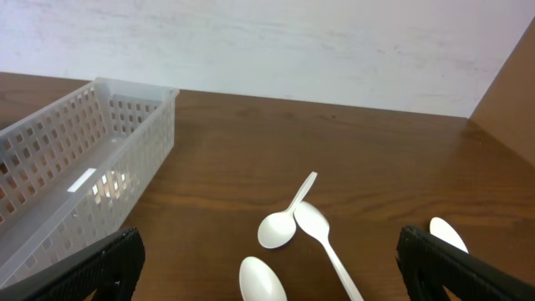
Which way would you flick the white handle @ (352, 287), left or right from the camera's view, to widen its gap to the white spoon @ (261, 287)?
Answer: right
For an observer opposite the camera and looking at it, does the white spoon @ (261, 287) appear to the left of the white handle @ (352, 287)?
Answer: no
